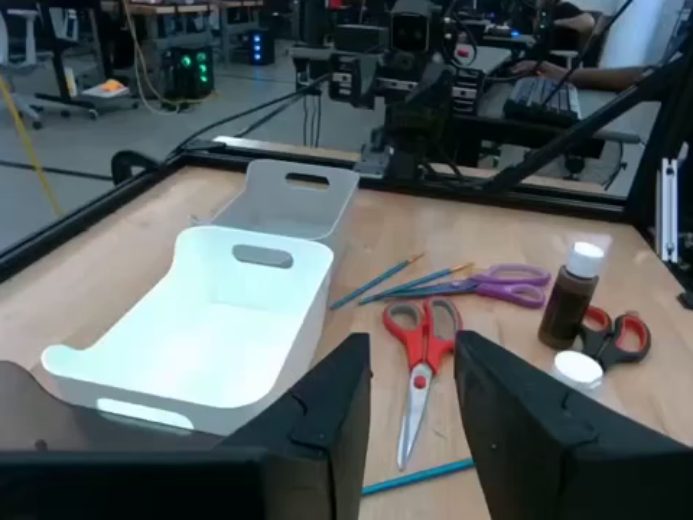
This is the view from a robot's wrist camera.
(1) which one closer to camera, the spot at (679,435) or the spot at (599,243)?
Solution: The spot at (679,435)
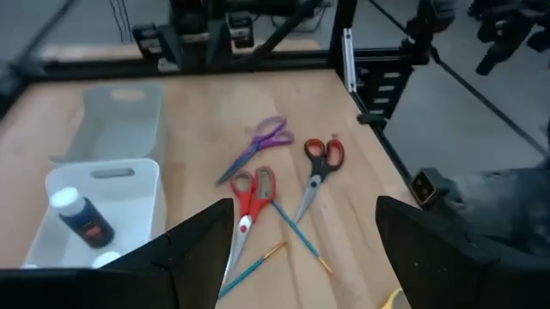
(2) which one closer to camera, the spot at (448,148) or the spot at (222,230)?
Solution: The spot at (222,230)
